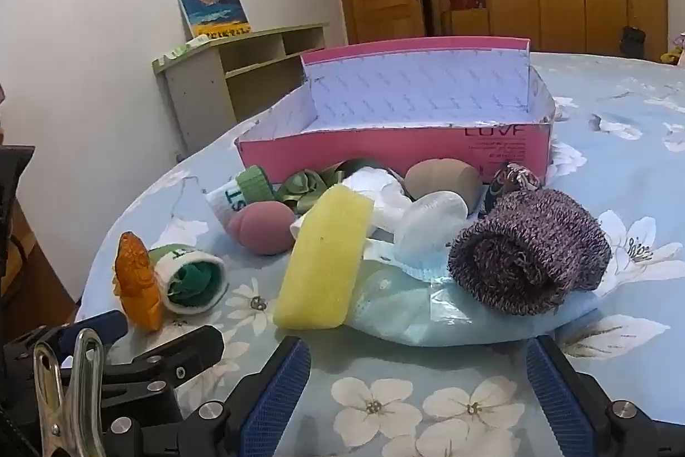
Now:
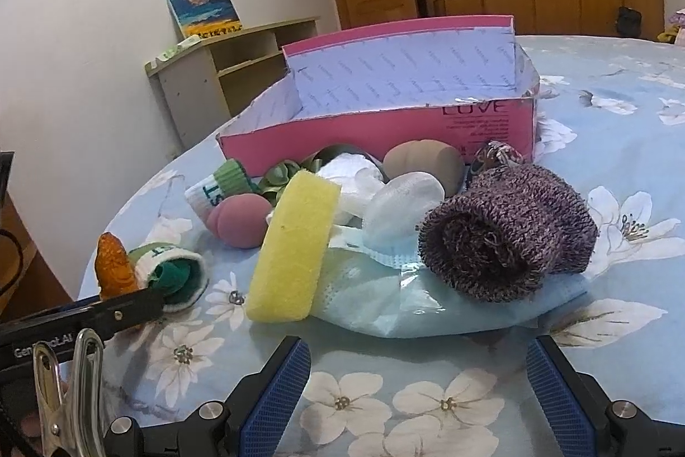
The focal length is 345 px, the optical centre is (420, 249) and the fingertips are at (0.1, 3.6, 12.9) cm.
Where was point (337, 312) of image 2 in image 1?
[369, 321]
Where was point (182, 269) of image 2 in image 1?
[204, 273]
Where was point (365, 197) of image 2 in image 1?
[392, 211]
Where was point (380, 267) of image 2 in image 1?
[410, 279]
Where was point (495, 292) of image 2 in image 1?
[520, 306]
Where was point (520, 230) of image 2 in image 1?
[548, 251]
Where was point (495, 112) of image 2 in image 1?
[514, 135]
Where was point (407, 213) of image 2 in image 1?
[437, 230]
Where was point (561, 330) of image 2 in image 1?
[575, 342]
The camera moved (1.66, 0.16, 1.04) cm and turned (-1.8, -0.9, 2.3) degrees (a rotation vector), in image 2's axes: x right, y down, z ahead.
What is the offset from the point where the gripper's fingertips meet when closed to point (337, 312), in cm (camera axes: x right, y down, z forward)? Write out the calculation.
In image 1: (369, 321)
Lens distortion: small
With the camera's turn undone = (369, 321) rotated by (1.8, 0.9, -2.3) degrees = (378, 311)
Shift in x = 378 - 337 = 41 px
Pixels from centre = 378 - 420 = -42 px
Depth = (focal length × move right - pixels from centre × move ahead) / shift = (345 × 1.66 - (-42) × 1.04) / 41 = (572.7 - (-43.68)) / 41 = 616.38 / 41 = 15.0 cm
Right of the camera = (x - centre x) × depth / focal length = (337 - 420) × 15.0 / 345 = -3.6 cm
Down from the camera = (y - centre y) × depth / focal length = (312 - 249) × 15.0 / 345 = 2.7 cm
From the fingertips = (right, down, depth) - fingertips = (-3.6, 2.7, 15.0) - (0.1, 3.6, 12.9) = (-3.7, -0.9, 2.1) cm
Between the fingers? no
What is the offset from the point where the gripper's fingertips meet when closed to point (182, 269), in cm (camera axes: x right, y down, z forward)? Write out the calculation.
In image 1: (204, 273)
Lens distortion: too large to triangulate
Depth by eye ≈ 18.3 cm
Right of the camera ≈ -15.2 cm
Down from the camera ≈ 1.3 cm
From the fingertips = (right, down, depth) - fingertips = (-15.2, 1.3, 18.3) - (0.1, 3.6, 12.9) = (-15.3, -2.3, 5.4) cm
Between the fingers? no
